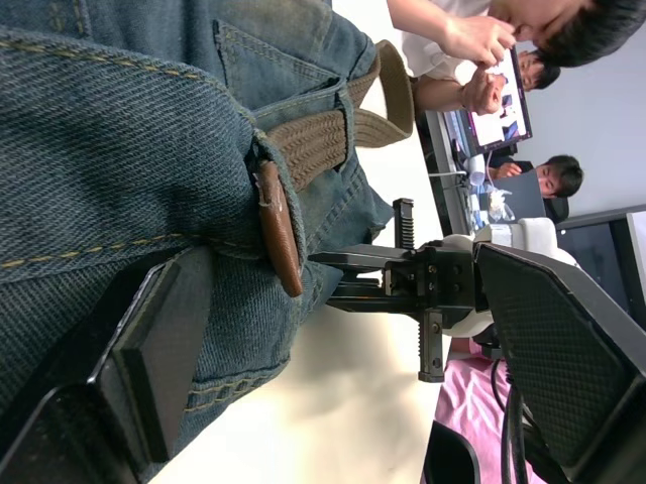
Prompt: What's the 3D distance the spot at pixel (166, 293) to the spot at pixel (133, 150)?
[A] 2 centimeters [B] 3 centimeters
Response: B

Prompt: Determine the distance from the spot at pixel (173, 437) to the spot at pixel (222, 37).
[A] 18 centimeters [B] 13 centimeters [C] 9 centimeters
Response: B

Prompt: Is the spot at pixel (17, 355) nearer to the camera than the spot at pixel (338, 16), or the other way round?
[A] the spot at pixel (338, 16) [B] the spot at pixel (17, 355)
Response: B

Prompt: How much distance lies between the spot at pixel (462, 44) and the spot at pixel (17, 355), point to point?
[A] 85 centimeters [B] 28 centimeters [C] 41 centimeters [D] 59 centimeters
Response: A

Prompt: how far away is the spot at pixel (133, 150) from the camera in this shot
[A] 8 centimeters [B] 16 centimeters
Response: A

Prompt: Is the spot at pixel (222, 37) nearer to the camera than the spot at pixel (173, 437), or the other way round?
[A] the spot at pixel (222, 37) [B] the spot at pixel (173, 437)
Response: B

